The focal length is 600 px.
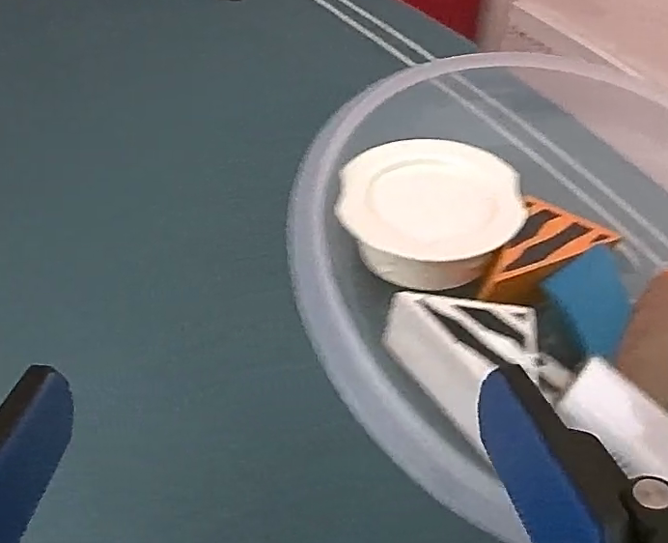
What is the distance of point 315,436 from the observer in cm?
17.7

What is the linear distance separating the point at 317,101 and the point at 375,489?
0.618 ft

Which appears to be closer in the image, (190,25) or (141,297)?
(141,297)

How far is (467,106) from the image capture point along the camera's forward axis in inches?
10.19

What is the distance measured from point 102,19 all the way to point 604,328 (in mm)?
327

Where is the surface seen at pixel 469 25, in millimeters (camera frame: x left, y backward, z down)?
(-236, -924, -406)

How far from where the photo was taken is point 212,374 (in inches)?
7.38

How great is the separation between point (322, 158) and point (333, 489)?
11.0 cm

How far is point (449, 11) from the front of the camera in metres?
0.869

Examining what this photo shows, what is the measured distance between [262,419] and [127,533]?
5.4 cm

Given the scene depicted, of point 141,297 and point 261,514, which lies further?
point 141,297

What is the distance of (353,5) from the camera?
0.351 meters

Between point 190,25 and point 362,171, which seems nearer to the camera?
point 362,171

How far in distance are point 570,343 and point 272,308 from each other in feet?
0.327

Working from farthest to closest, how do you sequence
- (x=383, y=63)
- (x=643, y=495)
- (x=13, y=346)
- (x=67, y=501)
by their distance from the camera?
1. (x=383, y=63)
2. (x=13, y=346)
3. (x=67, y=501)
4. (x=643, y=495)

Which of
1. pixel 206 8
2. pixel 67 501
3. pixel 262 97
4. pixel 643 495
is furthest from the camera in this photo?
pixel 206 8

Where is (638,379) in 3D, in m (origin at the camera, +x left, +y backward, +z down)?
(-0.095, -0.167, 0.035)

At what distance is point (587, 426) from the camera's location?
0.152 meters

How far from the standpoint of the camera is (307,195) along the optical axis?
0.631 ft

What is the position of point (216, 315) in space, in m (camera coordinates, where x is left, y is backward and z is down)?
(0.040, -0.202, 0.015)

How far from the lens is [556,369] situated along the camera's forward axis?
0.551ft

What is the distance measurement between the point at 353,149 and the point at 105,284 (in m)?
0.103

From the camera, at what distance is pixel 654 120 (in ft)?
0.844
